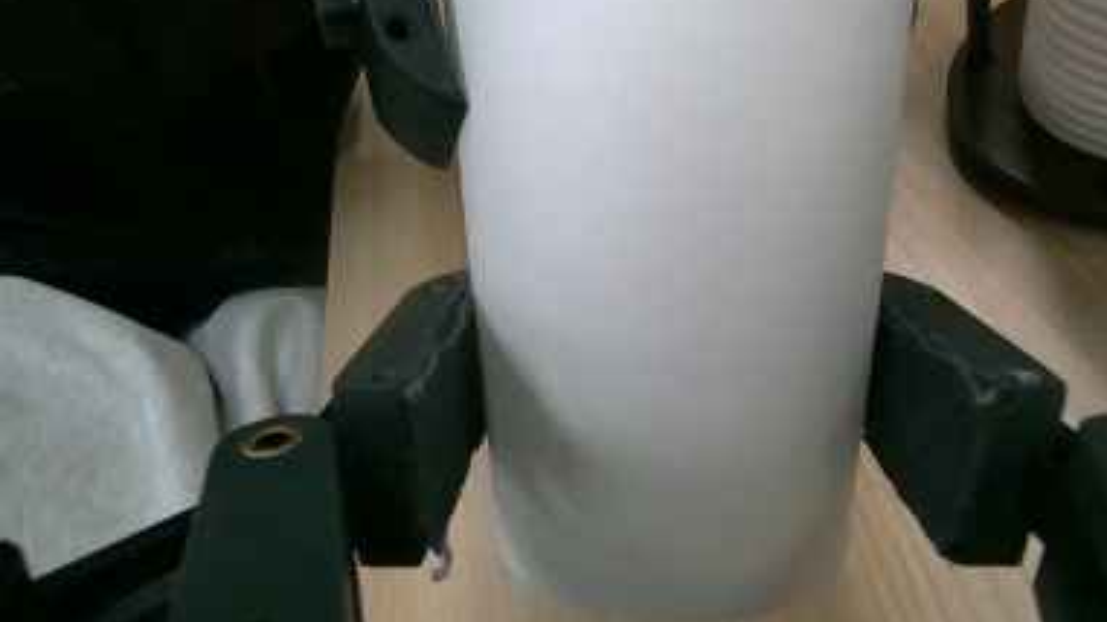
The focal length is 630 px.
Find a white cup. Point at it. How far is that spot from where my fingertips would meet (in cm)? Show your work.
Where the fingertips would meet: at (664, 318), depth ≈ 11.2 cm
White cup: at (681, 56), depth ≈ 6.3 cm
Ahead = object depth - fingertip depth = 6.3 - 11.2 = -4.9 cm
Right of the fingertips ≈ -0.2 cm
Down from the fingertips ≈ -2.9 cm
Distance = sqrt(ahead^2 + right^2 + down^2) = sqrt((-4.9)^2 + (-0.2)^2 + (-2.9)^2) = 5.7 cm
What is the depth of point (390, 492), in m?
0.069
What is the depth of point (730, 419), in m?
0.075
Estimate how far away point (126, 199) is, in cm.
30.9
